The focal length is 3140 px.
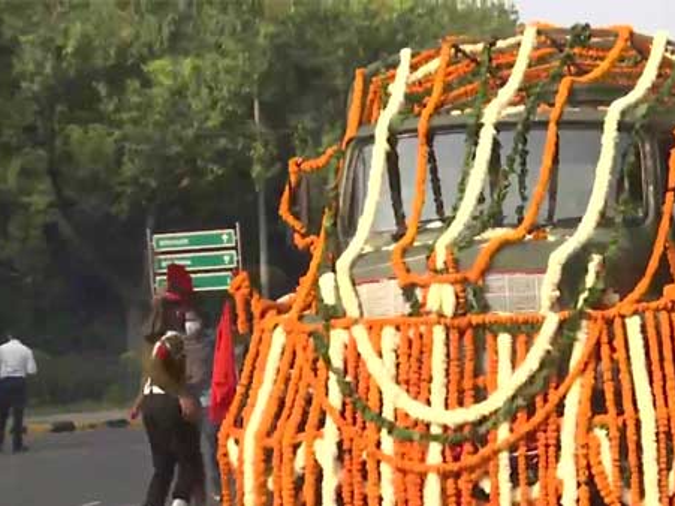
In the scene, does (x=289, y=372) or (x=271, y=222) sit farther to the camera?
(x=271, y=222)

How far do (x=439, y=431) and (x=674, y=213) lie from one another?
3052 mm

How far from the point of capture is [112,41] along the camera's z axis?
5360 centimetres

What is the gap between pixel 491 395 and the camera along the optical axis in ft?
43.8

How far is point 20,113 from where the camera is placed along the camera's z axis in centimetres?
5186

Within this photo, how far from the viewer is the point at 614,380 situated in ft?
44.1

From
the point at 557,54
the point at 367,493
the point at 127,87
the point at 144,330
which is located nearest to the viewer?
the point at 367,493

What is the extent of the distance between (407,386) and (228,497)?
5.21 feet

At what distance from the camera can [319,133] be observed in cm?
5285

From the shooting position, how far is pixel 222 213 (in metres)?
57.3

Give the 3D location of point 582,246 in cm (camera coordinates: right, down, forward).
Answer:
(114, -3, 1453)

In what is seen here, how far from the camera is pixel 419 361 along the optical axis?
13.6 meters

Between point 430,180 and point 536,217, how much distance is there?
1242 mm

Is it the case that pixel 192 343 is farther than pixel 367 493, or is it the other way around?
pixel 192 343

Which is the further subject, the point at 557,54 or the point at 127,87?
the point at 127,87

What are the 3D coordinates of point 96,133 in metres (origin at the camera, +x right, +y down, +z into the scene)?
(-4.01, -1.98, 52.29)

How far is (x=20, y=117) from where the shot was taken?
170ft

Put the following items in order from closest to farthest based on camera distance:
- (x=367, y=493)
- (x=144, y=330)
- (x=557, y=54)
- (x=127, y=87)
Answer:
(x=367, y=493) → (x=557, y=54) → (x=144, y=330) → (x=127, y=87)

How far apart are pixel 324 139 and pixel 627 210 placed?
3629 cm

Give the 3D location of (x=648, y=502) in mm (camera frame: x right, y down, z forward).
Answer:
(1293, 1035, 13044)

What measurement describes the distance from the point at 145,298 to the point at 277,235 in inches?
108

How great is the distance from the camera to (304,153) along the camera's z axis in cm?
5135

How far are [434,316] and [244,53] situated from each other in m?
39.0
